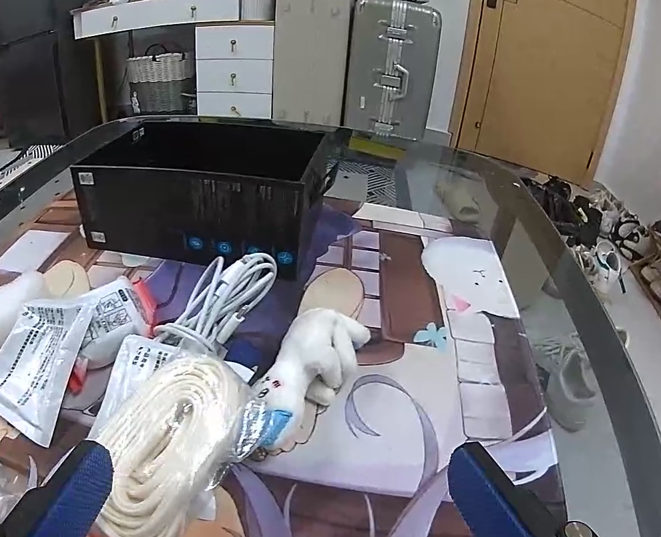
Which of these is closer to the viewer: the white plush toy or the point at (x=16, y=149)? Answer in JSON. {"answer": "white plush toy"}
I want to know how far the open black box at (x=208, y=204) is from the camera. (Unit: m) Answer in JSON. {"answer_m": 0.26}
